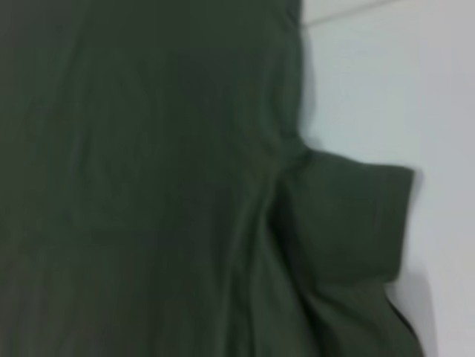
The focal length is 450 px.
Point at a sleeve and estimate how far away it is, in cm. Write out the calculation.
Pixel: (342, 207)
Opposite edges: (275, 210), (404, 229)
Span in the image = √((404 − 275)² + (229 − 210)²) = 130 px
Physical span ≈ 9.7 cm
Depth = focal length × physical span ÷ span in the image = 450 × 9.7 ÷ 130 = 33.6 cm
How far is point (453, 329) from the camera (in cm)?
27.4
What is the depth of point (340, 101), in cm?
37.3
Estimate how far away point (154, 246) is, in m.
0.397
